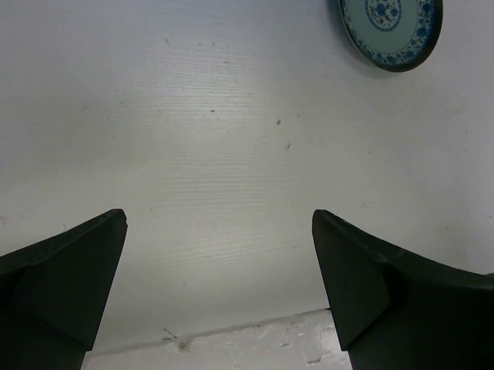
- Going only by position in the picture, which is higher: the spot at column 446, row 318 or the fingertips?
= the fingertips
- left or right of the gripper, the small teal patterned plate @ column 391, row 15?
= right
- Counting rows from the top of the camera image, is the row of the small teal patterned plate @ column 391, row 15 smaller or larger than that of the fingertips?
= smaller
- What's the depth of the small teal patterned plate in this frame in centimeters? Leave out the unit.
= 36.5
